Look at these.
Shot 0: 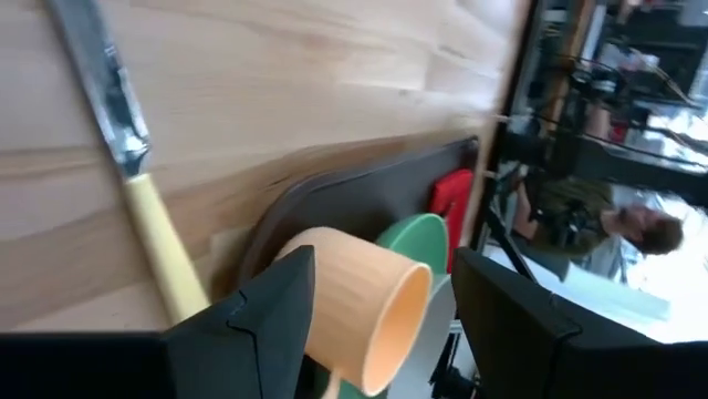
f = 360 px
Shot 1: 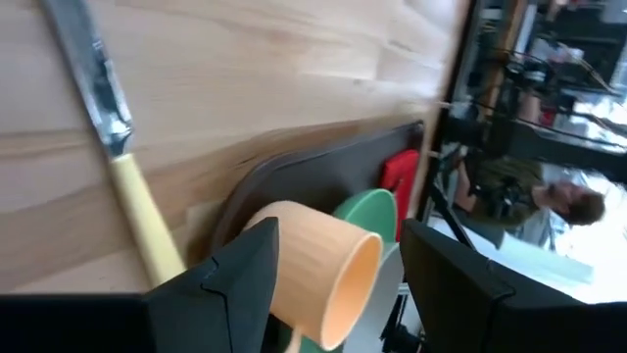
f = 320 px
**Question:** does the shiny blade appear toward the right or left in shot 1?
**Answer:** Left.

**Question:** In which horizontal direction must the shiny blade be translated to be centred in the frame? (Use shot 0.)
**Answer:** Right.

